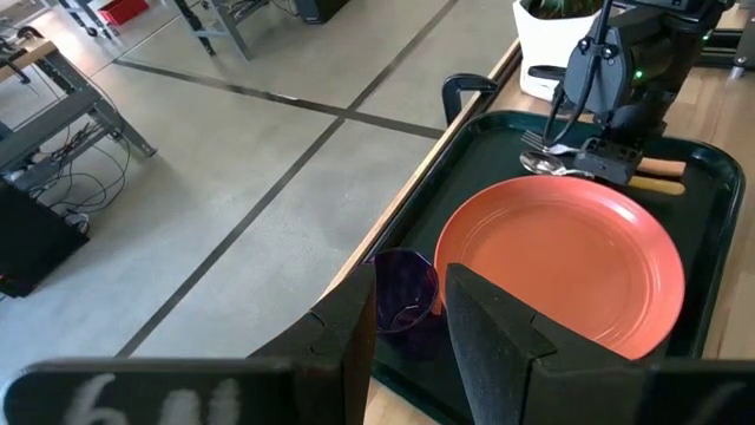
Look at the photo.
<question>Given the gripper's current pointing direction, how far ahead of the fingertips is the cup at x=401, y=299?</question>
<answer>About 28.8 cm</answer>
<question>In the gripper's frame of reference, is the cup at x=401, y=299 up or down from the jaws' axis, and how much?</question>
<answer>Down by 18.7 cm</answer>
